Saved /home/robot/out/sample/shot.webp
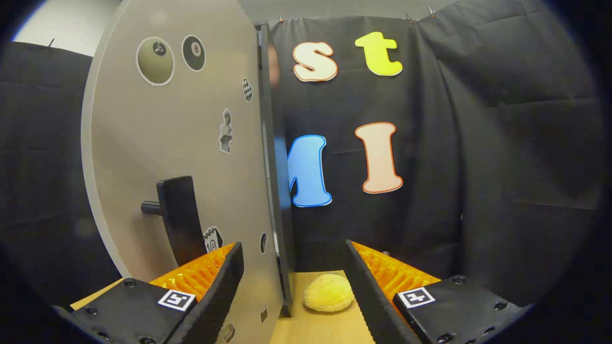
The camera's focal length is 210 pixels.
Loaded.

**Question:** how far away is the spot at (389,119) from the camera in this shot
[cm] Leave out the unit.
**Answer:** 78

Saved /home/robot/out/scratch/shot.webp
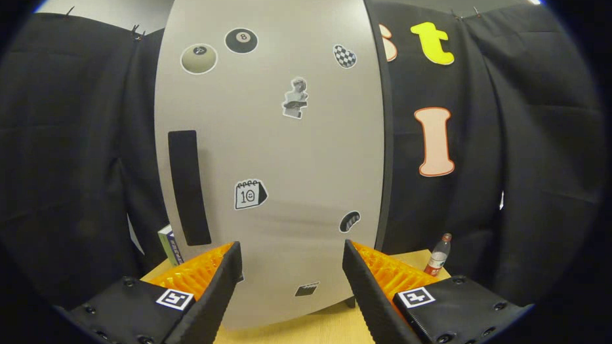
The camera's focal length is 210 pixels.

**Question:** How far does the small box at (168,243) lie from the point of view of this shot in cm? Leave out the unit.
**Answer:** 53

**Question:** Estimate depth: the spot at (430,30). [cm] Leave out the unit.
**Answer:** 63

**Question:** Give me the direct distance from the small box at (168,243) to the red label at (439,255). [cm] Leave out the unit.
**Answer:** 87

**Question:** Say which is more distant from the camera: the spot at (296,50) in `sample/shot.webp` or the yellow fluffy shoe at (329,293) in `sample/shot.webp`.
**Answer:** spot at (296,50) in `sample/shot.webp`

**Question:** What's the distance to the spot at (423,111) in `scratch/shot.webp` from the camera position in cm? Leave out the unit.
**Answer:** 71

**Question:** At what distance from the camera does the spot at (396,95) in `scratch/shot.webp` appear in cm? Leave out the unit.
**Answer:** 71

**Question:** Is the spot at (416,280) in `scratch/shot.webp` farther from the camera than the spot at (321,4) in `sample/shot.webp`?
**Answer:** No.

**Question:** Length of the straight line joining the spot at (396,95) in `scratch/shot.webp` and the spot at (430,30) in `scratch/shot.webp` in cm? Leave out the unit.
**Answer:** 46

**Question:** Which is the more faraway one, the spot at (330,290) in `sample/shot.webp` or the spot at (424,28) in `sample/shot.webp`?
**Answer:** spot at (424,28) in `sample/shot.webp`

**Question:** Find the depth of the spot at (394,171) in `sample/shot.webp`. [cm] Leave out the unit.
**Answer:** 79

